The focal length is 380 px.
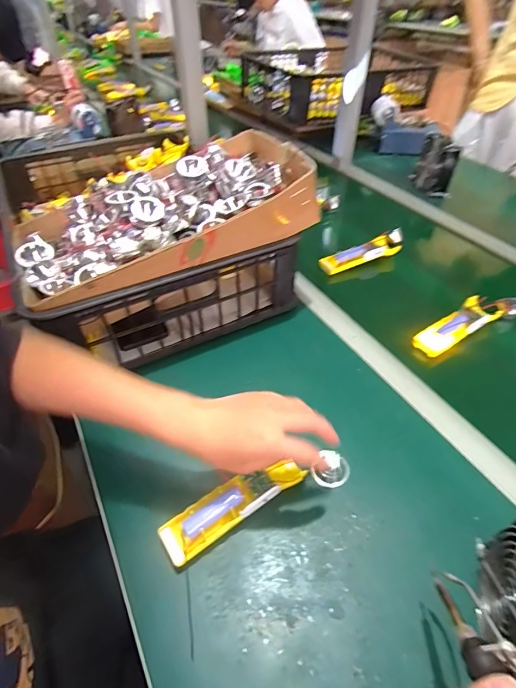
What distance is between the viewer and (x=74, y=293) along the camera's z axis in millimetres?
460

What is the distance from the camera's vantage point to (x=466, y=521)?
415 mm

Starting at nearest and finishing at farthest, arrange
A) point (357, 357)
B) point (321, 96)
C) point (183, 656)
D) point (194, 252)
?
point (183, 656) < point (194, 252) < point (357, 357) < point (321, 96)

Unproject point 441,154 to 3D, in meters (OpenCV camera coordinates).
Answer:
(0.440, -0.455, 0.922)

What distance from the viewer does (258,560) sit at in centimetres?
38.5

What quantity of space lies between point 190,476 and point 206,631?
0.516ft

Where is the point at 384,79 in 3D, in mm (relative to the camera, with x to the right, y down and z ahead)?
(375, -789, 1145)

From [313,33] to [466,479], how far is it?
184.9 cm

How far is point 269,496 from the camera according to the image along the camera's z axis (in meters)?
0.409

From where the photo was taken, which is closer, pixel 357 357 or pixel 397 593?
pixel 397 593

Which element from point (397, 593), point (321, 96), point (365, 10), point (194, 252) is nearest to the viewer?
point (397, 593)

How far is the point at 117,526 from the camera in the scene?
42.0 cm

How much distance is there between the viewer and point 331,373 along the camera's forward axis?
22.21 inches

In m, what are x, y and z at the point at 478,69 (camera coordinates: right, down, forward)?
(0.734, -0.913, 1.281)

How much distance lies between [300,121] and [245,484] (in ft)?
3.695

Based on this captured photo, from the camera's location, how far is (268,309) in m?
0.644

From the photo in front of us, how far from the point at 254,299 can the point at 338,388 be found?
0.206 metres

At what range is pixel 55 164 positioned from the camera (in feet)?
2.692

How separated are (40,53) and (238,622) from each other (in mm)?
1527

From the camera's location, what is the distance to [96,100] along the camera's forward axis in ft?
4.234

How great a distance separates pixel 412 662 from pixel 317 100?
1.301 m

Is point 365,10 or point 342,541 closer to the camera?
point 342,541

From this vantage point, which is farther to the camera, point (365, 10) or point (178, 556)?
point (365, 10)
